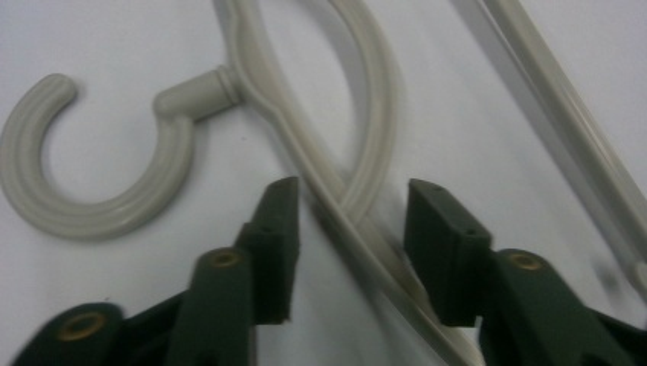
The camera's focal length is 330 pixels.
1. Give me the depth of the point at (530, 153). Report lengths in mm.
It's 122 mm away.
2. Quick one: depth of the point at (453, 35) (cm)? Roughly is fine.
About 13 cm from the camera.
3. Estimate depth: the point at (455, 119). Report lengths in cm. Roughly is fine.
About 12 cm from the camera.
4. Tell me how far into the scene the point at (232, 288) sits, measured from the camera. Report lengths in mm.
Close to 58 mm.
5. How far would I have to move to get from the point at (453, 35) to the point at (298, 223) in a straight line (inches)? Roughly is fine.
They're about 4 in apart.
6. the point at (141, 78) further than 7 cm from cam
yes
